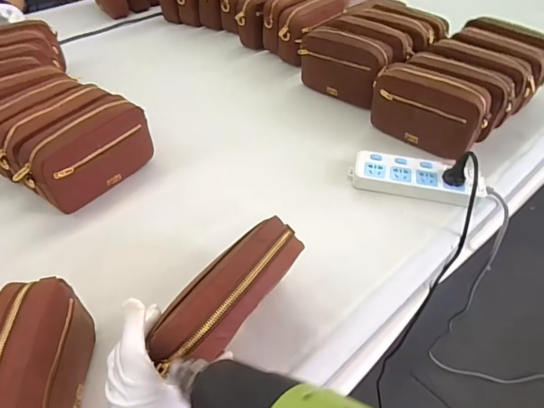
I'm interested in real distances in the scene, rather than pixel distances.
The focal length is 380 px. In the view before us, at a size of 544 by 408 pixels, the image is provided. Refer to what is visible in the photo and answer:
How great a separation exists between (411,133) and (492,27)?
302mm

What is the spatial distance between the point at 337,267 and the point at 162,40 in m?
0.83

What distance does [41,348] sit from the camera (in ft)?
1.13

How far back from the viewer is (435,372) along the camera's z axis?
114.0 cm

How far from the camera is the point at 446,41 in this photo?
73.9cm

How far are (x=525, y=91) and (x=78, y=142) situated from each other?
73.8cm

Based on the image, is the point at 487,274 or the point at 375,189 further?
the point at 487,274

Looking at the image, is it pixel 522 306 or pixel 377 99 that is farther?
pixel 522 306

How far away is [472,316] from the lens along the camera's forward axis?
4.534 feet

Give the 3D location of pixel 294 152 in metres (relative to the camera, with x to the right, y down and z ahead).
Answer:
(0.040, -0.091, 0.673)

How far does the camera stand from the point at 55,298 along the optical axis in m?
0.37

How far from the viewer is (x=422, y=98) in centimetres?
63.1

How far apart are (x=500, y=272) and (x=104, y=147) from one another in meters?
1.36

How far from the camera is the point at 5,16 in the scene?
104.0 centimetres

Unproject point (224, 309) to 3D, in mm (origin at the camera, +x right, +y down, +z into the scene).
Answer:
(-45, 99, 359)

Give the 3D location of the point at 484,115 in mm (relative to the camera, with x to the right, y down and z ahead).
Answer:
(339, -142, 606)

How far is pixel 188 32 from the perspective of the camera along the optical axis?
1.07 metres

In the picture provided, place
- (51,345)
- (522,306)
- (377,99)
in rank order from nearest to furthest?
(51,345)
(377,99)
(522,306)

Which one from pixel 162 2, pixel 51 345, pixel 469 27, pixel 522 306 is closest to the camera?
pixel 51 345

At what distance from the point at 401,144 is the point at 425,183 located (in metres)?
0.12

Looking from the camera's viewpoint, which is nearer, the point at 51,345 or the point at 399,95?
the point at 51,345

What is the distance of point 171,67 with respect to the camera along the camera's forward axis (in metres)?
0.93

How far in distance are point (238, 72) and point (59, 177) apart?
0.51 m
